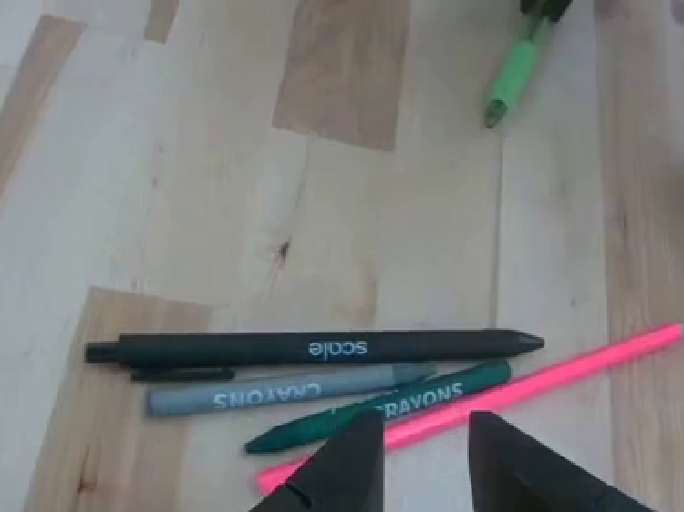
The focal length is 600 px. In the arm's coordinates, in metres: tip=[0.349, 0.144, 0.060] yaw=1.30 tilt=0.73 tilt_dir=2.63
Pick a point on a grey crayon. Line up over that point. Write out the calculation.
Grey crayon: pixel (252, 392)
Going straight down, the gripper lands at: (350, 479)
Gap right in the image ~ -0.031 m
Gap up in the image ~ 0.023 m
Image right, in the arm's axes = (cos(yaw), sin(yaw)) = (cos(1.30), sin(1.30)) = (0.267, 0.964)
Image up, in the arm's axes = (-sin(yaw), cos(yaw)) = (-0.964, 0.267)
Move = gap right * image right + gap up * image up = -0.031 * (0.267, 0.964) + 0.023 * (-0.964, 0.267) = (-0.030, -0.024) m
Goal = tip + move = (0.349, 0.144) + (-0.030, -0.024) = (0.319, 0.120) m
Distance to move = sqrt((-0.030)**2 + (-0.024)**2) = 0.038 m
Lined up before the move (within 0.02 m)? 0.038 >= 0.02, so no
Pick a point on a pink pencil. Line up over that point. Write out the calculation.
Pink pencil: pixel (560, 374)
Going straight down, the gripper lands at: (350, 479)
Gap right in the image ~ 0.072 m
Gap up in the image ~ 0.037 m
Image right, in the arm's axes = (cos(yaw), sin(yaw)) = (cos(1.30), sin(1.30)) = (0.267, 0.964)
Image up, in the arm's axes = (-sin(yaw), cos(yaw)) = (-0.964, 0.267)
Move = gap right * image right + gap up * image up = 0.072 * (0.267, 0.964) + 0.037 * (-0.964, 0.267) = (-0.016, 0.079) m
Goal = tip + move = (0.349, 0.144) + (-0.016, 0.079) = (0.333, 0.223) m
Distance to move = sqrt((-0.016)**2 + 0.079**2) = 0.081 m
Lined up before the move (within 0.02 m)? 0.081 >= 0.02, so no
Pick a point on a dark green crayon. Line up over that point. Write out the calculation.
Dark green crayon: pixel (438, 390)
Going straight down, the gripper lands at: (350, 479)
Gap right in the image ~ 0.026 m
Gap up in the image ~ 0.028 m
Image right, in the arm's axes = (cos(yaw), sin(yaw)) = (cos(1.30), sin(1.30)) = (0.267, 0.964)
Image up, in the arm's axes = (-sin(yaw), cos(yaw)) = (-0.964, 0.267)
Move = gap right * image right + gap up * image up = 0.026 * (0.267, 0.964) + 0.028 * (-0.964, 0.267) = (-0.020, 0.033) m
Goal = tip + move = (0.349, 0.144) + (-0.020, 0.033) = (0.329, 0.177) m
Distance to move = sqrt((-0.020)**2 + 0.033**2) = 0.039 m
Lined up before the move (within 0.02 m)? 0.039 >= 0.02, so no
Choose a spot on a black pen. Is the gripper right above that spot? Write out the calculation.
Black pen: pixel (139, 352)
Going straight down, the gripper lands at: (350, 479)
Gap right in the image ~ -0.064 m
Gap up in the image ~ 0.034 m
Image right, in the arm's axes = (cos(yaw), sin(yaw)) = (cos(1.30), sin(1.30)) = (0.267, 0.964)
Image up, in the arm's axes = (-sin(yaw), cos(yaw)) = (-0.964, 0.267)
Move = gap right * image right + gap up * image up = -0.064 * (0.267, 0.964) + 0.034 * (-0.964, 0.267) = (-0.050, -0.053) m
Goal = tip + move = (0.349, 0.144) + (-0.050, -0.053) = (0.299, 0.091) m
Distance to move = sqrt((-0.050)**2 + (-0.053)**2) = 0.073 m
Lined up (within 0.02 m)? 0.073 >= 0.02, so no
